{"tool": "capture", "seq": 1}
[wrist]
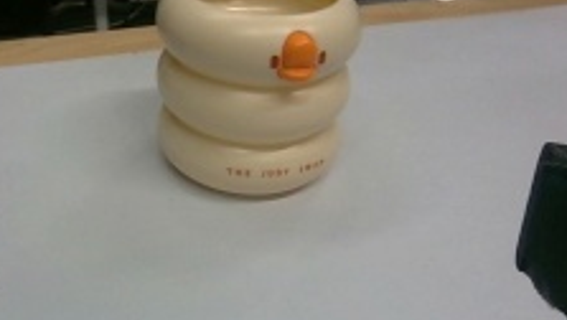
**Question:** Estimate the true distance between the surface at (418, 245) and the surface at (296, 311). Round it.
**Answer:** 8 cm

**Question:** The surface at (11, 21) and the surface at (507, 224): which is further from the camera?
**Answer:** The surface at (11, 21)

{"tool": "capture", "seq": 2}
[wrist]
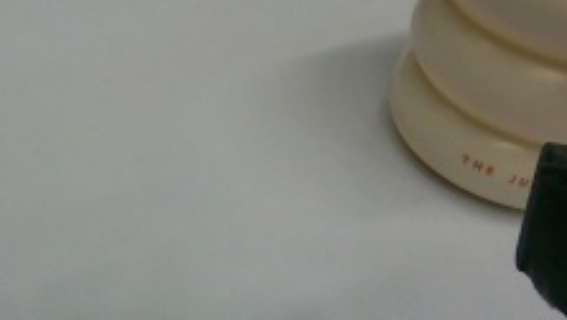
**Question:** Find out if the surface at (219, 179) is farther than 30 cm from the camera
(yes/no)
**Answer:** No

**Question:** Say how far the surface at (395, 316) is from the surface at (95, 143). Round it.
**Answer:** 13 cm

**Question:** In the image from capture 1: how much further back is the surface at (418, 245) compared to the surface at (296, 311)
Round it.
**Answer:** 4 cm

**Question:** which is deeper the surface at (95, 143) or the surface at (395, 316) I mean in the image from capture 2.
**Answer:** The surface at (95, 143)

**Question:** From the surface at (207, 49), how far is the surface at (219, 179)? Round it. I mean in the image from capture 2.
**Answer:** 9 cm

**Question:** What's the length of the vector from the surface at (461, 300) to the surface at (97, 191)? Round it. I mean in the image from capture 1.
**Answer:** 18 cm

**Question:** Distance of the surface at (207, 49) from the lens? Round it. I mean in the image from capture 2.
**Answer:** 28 cm

